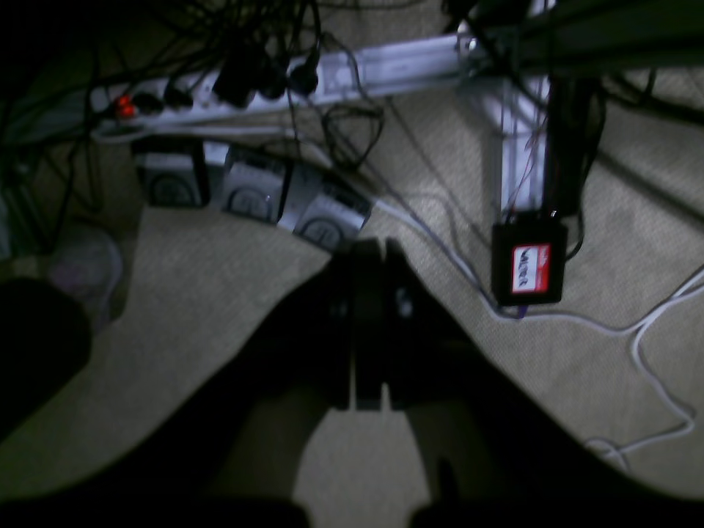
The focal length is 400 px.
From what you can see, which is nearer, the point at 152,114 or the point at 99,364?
the point at 152,114

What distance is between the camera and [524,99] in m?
0.531

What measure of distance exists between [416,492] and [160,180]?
88.5cm

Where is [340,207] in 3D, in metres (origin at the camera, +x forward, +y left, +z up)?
(0.636, 0.017, 0.090)

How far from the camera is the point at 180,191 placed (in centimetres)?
64.4

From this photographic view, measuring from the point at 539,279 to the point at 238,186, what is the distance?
0.486 m

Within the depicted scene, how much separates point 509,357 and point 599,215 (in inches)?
12.17

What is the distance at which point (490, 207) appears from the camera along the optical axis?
64.9cm

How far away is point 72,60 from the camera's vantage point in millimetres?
620

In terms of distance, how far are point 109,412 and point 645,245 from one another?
45.93 inches

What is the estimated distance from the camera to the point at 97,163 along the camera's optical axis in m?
0.676

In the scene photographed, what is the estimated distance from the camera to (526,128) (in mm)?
549

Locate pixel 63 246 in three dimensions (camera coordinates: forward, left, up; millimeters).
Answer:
(703, 501, 31)

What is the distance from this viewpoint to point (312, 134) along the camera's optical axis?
2.062 ft

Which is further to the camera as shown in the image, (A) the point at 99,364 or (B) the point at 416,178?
(A) the point at 99,364

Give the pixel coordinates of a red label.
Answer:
[529, 265]

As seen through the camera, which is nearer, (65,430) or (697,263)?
(697,263)

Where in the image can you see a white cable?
(636,349)

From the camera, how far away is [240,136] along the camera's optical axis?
0.630 meters
